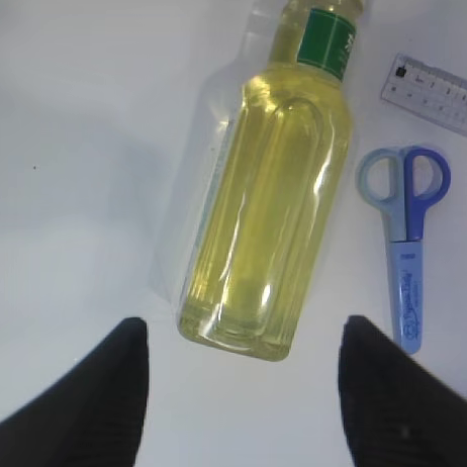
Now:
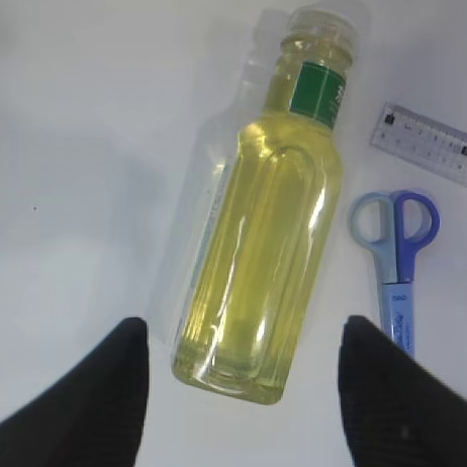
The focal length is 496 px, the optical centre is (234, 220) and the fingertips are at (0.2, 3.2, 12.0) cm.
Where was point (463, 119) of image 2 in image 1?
out of view
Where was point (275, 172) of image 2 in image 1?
[281, 126]
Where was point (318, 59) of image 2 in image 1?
[327, 5]
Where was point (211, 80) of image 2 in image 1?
[214, 32]
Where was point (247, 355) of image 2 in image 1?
[253, 313]
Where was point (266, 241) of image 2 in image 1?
[272, 198]
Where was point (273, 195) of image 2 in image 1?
[279, 150]
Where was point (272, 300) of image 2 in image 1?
[278, 259]
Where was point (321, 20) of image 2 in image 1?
out of view
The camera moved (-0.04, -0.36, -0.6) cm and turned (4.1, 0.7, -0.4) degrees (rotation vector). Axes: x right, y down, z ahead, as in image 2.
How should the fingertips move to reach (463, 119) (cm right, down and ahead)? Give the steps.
Match in image 1: out of view, so can't triangulate
Estimated depth ≈ 31.3 cm
Right of the camera ≈ 14.3 cm
Down from the camera ≈ -6.3 cm
From the fingertips = (right, down, depth) − fingertips = (14.3, -6.3, 31.3) − (0.2, 3.2, 12.0) = (14.1, -9.5, 19.3) cm
Would the fingertips close on that exact spot? no
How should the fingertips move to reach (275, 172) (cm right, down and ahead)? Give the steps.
Match in image 1: (281, 126)
Lens distortion: small
Corrected for the turn = (281, 126) rotated by (-4.1, -0.7, 0.4) degrees = (275, 163)
Parallax in y = 163 − 172 = -9 px, too small to triangulate
Estimated depth ≈ 24.7 cm
Right of the camera = (x − centre x) × depth / focal length = (275 − 234) × 24.7 / 496 = 2.0 cm
Down from the camera = (y − centre y) × depth / focal length = (172 − 220) × 24.7 / 496 = -2.4 cm
From the fingertips = (right, down, depth) − fingertips = (2.0, -2.4, 24.7) − (0.2, 3.2, 12.0) = (1.8, -5.6, 12.7) cm
Would the fingertips close on that exact spot? no
